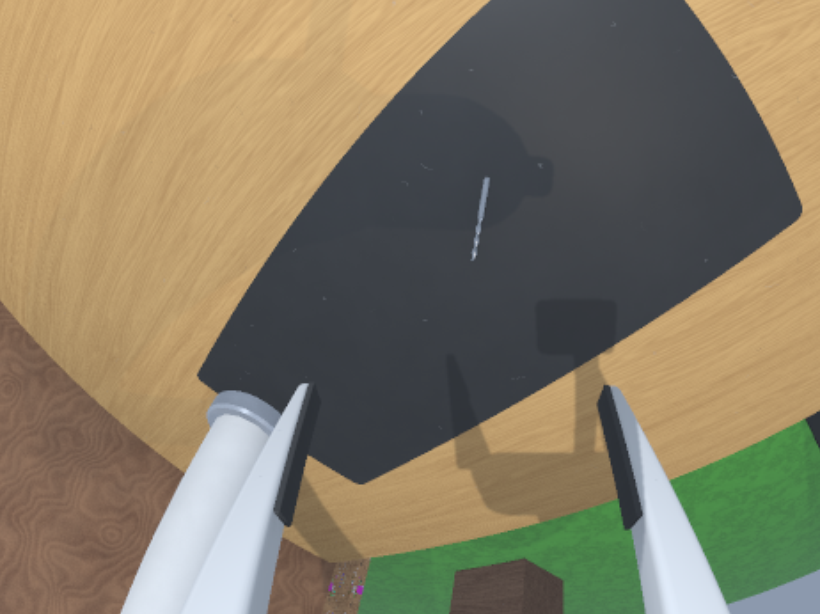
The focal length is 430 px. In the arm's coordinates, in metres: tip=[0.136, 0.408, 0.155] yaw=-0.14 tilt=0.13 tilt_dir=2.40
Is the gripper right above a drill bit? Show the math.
Drill bit: at (480, 215)
Where the gripper would land: (486, 208)
Gap right in the picture: about -0.004 m
Gap up in the picture: about -0.003 m
Picture right, in the arm's axes = (cos(yaw), sin(yaw)) = (cos(-0.14), sin(-0.14)) = (0.990, -0.140)
Picture up, in the arm's axes = (-sin(yaw), cos(yaw)) = (0.140, 0.990)
Move = gap right * picture right + gap up * picture up = -0.004 * (0.990, -0.140) + (-0.003) * (0.140, 0.990) = (-0.004, -0.002) m
Target = tip + move = (0.136, 0.408) + (-0.004, -0.002) = (0.132, 0.406) m
Length of the move = sqrt((-0.004)^2 + (-0.002)^2) = 0.004 m
Lined up (within 0.02 m)? 0.004 < 0.02, so yes
